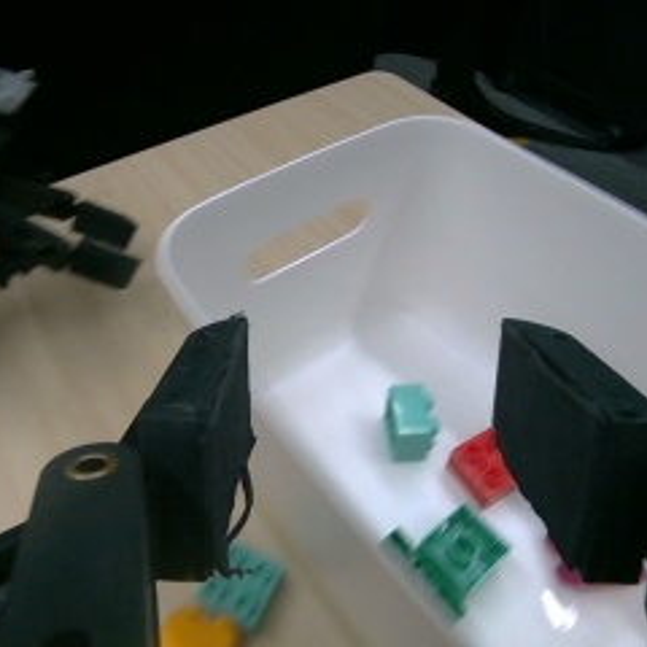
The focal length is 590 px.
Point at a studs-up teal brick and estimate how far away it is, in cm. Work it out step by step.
Position in the image: (408, 419)
Edges: (411, 384), (411, 459)
Apparent size = 459 - 384 = 75 px
True size ~ 4.2 cm
Distance from the camera = focal length * true size / apparent size = 590 * 4.2 / 75 = 33.0 cm
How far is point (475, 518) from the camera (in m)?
0.288
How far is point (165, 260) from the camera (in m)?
0.242
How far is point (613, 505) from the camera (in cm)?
7.1
